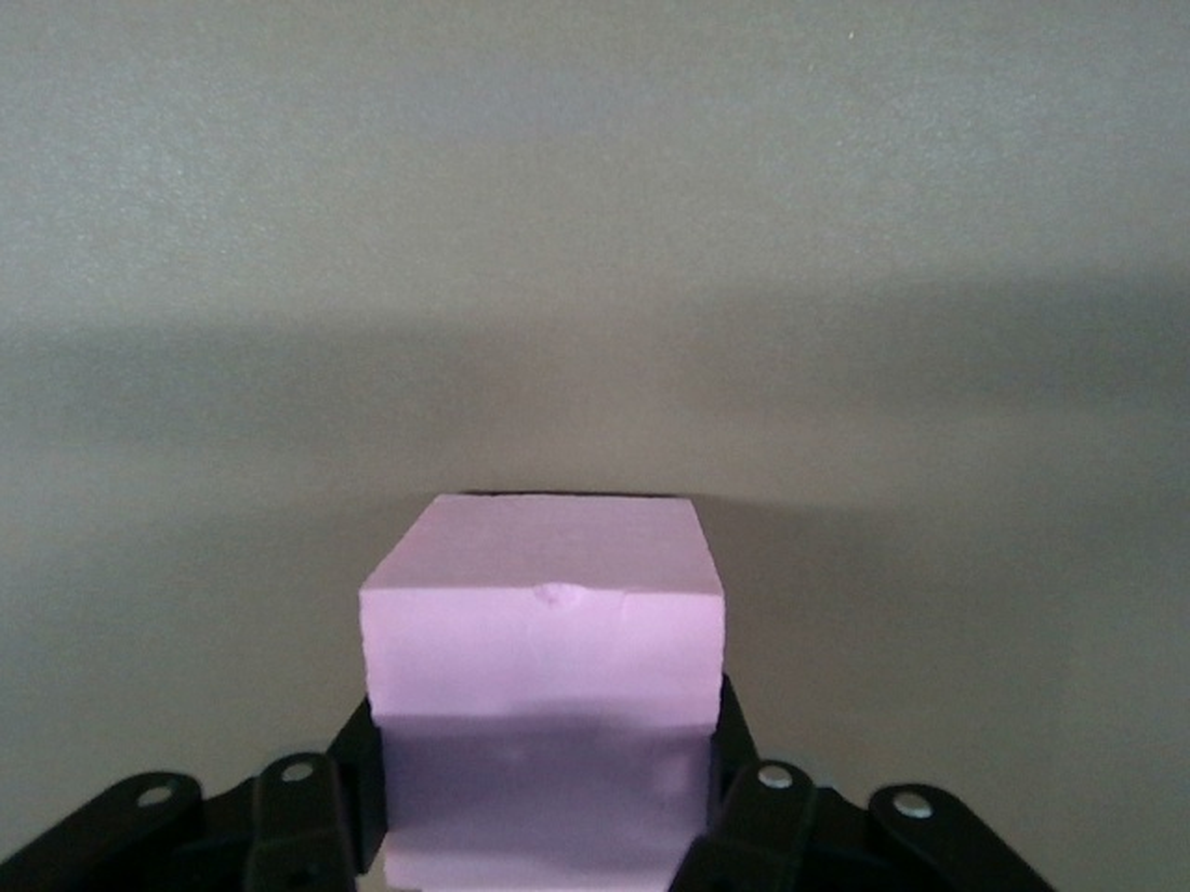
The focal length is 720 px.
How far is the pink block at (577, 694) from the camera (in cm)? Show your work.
Physical span ≈ 5.9 cm
Opposite edges: (370, 694), (718, 694)
Span in pixels = 718 − 370 = 348 px
Depth = focal length × physical span ÷ span in pixels = 720 × 5.9 ÷ 348 = 12.2 cm
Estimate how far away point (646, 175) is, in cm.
16.3
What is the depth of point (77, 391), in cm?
17.6
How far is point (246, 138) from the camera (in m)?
0.161
